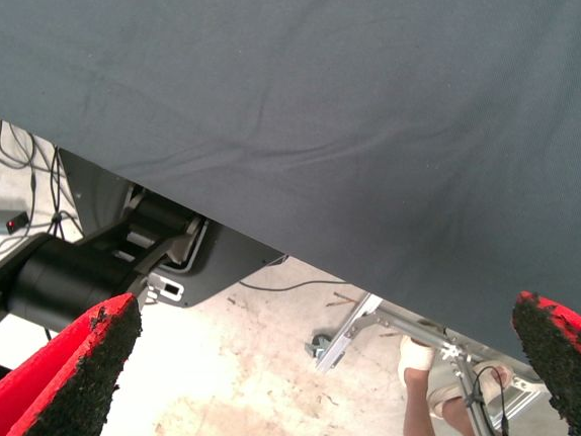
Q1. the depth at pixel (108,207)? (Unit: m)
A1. Around 0.974 m.

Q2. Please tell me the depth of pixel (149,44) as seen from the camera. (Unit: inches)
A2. I'd say 10.2 in.

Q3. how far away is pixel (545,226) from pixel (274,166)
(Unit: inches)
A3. My estimate is 8.2 in.

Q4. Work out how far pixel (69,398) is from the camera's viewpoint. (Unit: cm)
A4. Pixel (69,398) sits about 6.8 cm away.

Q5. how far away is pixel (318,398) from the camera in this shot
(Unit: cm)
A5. It's 155.0 cm away.

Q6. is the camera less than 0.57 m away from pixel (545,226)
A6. yes

